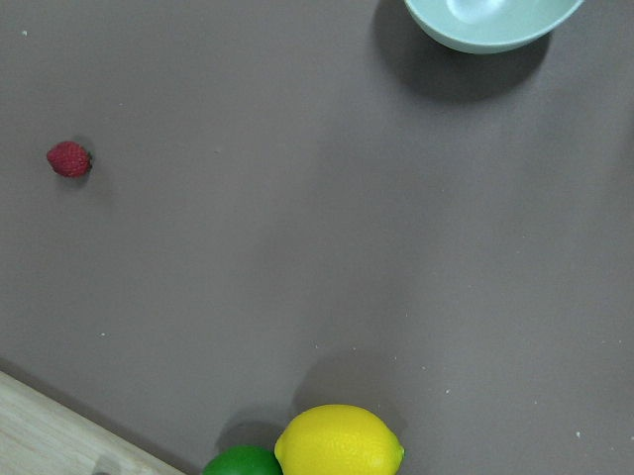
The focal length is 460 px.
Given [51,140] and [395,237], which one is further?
[51,140]

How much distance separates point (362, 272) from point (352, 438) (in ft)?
0.404

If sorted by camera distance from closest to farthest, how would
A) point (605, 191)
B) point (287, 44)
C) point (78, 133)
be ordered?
1. point (605, 191)
2. point (287, 44)
3. point (78, 133)

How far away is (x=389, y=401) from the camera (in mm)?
363

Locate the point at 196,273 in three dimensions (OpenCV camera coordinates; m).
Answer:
(-0.104, 0.032, 0.392)

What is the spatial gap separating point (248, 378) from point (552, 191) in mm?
283

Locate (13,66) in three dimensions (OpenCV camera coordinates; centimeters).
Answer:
(-28.5, -15.9, 42.7)

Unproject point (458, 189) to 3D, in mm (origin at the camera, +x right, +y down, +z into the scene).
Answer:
(109, -36, 358)

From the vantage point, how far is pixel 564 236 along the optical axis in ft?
1.129

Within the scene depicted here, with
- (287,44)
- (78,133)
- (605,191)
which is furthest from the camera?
(78,133)

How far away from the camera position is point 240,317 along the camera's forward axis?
384 mm

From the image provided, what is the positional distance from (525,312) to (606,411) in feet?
0.300

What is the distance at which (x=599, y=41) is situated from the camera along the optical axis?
1.127 ft

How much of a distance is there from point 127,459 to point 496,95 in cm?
41.9

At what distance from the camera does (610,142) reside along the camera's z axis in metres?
0.340

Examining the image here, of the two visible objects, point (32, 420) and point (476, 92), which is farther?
point (32, 420)

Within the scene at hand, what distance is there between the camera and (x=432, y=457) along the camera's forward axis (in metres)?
0.356

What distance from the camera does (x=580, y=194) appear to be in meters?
0.343

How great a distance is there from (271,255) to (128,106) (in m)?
0.186

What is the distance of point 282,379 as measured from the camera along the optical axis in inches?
14.85

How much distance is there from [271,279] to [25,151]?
0.860 ft

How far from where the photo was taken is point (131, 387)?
1.310 ft

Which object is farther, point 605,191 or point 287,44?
point 287,44
